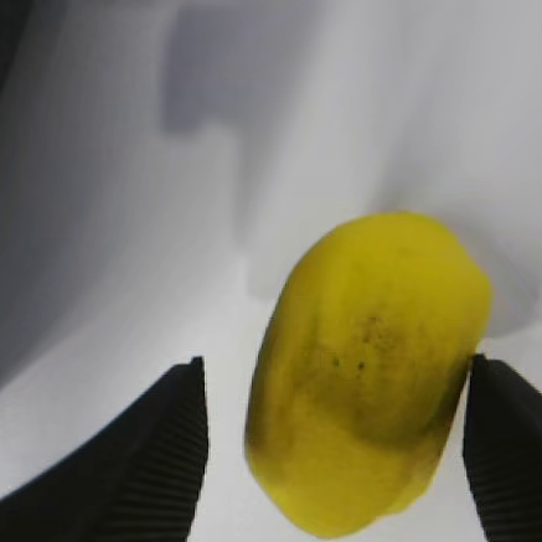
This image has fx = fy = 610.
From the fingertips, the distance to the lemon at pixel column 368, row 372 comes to 0.011 m.
